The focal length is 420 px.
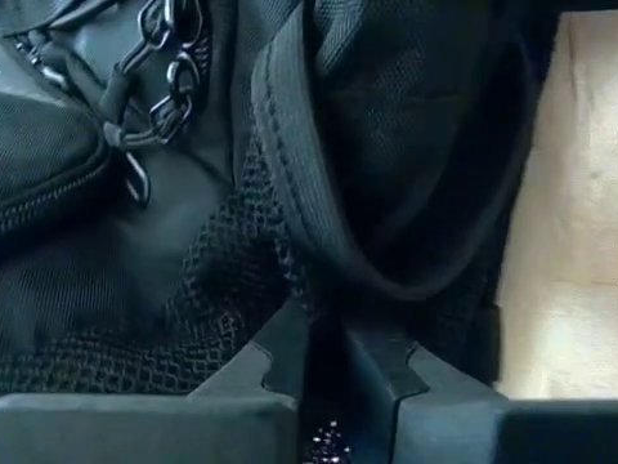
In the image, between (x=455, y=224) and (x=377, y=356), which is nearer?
(x=377, y=356)

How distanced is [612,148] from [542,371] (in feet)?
0.244

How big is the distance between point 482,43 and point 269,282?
75 millimetres

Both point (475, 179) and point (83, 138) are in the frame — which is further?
point (83, 138)

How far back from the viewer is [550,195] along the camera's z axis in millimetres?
135

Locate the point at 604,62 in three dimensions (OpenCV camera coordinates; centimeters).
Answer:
(8.3, -4.8, 12.2)

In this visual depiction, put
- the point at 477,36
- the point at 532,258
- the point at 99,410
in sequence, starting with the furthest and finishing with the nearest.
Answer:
the point at 532,258 > the point at 477,36 > the point at 99,410

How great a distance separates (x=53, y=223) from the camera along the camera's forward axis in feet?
0.414

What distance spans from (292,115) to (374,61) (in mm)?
20

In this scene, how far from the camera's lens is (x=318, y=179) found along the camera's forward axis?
0.083 m

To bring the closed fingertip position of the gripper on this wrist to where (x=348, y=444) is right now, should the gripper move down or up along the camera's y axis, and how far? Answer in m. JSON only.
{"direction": "down", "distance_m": 0.022}

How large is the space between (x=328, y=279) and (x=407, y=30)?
0.053m

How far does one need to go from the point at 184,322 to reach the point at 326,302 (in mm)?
44

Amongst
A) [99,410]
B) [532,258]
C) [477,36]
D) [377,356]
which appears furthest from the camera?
[532,258]

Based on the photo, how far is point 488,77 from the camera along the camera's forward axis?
0.105m

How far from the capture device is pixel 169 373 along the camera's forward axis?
102mm

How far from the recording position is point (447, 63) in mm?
90

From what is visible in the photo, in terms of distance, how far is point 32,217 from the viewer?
0.120 metres

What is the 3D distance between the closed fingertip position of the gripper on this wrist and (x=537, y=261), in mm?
78

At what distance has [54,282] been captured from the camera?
0.117 m

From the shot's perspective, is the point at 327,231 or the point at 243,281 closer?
the point at 327,231

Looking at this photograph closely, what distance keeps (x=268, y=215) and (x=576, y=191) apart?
97 millimetres

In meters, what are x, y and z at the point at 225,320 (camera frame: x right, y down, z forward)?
(-0.023, 0.024, 0.111)

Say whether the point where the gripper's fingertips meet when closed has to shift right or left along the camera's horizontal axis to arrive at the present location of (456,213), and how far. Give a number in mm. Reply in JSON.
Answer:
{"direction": "right", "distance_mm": 34}

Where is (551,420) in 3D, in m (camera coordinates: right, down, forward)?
(0.020, 0.016, 0.036)

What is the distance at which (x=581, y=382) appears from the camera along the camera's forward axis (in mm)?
137

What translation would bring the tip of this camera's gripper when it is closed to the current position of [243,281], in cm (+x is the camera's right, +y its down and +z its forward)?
(-2.1, -0.7, 0.2)
